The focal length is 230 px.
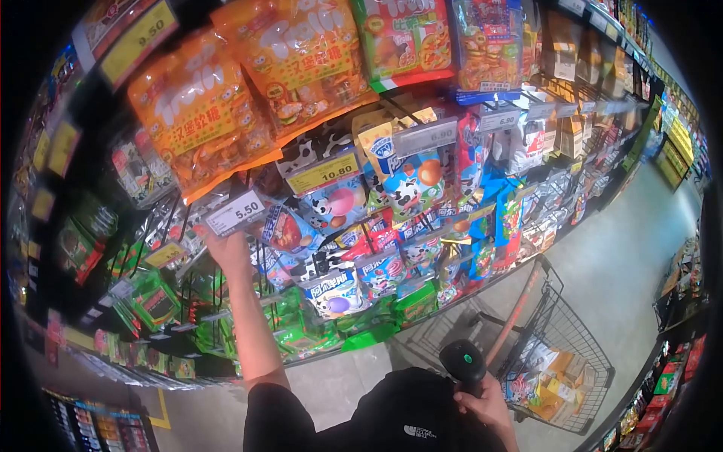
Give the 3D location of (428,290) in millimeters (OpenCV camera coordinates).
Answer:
(319, 246, 1074)

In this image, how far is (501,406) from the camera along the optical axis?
257 mm

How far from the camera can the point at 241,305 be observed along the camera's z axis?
33.4cm

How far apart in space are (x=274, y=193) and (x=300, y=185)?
0.830 ft

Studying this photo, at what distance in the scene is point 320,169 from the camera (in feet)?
0.94

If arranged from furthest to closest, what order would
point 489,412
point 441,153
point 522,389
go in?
point 522,389, point 441,153, point 489,412

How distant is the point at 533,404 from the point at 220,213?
3.839 ft

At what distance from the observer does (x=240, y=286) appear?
0.33 meters

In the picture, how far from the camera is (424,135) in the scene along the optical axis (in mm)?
291

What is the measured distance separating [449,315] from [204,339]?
1383mm

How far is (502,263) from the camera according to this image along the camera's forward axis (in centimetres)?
99.7

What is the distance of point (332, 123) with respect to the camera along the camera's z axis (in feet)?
1.44

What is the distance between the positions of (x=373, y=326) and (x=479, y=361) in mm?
849

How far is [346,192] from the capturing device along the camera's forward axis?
46.9 centimetres

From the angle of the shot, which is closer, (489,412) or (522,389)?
(489,412)

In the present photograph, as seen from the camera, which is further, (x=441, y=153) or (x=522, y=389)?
(x=522, y=389)

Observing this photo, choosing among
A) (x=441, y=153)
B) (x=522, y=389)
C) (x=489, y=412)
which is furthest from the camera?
(x=522, y=389)

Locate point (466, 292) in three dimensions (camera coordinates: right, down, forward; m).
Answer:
(0.588, 0.299, 1.205)

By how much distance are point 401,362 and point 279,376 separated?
1057mm

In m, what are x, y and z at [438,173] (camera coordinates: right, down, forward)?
(0.158, -0.137, 0.451)

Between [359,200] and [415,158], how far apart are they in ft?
0.50

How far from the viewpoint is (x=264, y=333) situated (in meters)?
0.36
